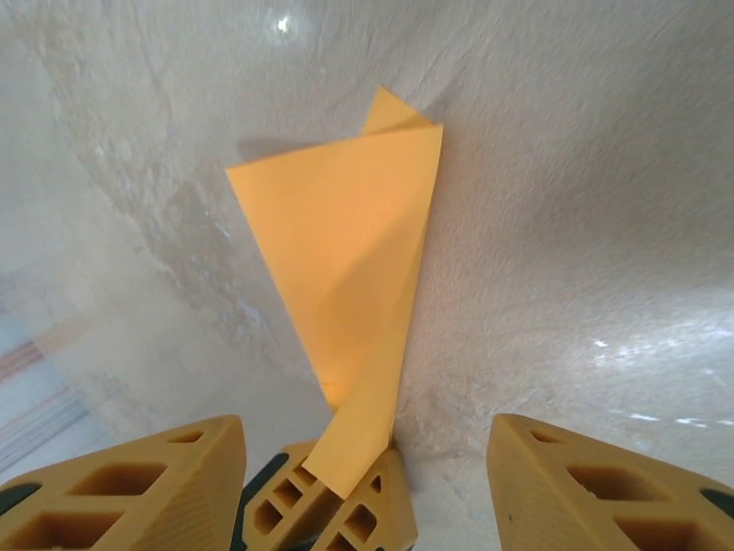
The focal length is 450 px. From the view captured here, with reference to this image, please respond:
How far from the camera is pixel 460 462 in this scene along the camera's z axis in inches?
6.95

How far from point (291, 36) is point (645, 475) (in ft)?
0.43

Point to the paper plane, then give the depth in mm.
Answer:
(344, 253), 153 mm

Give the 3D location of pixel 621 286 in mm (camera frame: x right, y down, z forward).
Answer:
(61, 3, 107)

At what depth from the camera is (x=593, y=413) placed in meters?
0.13

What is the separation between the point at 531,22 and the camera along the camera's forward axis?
0.302 ft

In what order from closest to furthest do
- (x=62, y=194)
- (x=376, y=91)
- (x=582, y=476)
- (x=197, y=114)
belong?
(x=582, y=476), (x=376, y=91), (x=197, y=114), (x=62, y=194)

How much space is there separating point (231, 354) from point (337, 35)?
18.6 centimetres

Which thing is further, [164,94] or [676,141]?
[164,94]

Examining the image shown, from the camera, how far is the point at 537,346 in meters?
0.13

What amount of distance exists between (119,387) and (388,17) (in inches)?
17.85

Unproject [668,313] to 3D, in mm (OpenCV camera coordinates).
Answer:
(70, 10, 104)

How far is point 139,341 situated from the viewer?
337 mm

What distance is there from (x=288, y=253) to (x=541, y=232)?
93 mm

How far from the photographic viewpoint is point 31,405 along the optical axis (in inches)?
23.90

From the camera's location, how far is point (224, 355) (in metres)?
0.26

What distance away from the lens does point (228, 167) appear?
0.568ft

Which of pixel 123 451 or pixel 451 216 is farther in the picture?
pixel 451 216
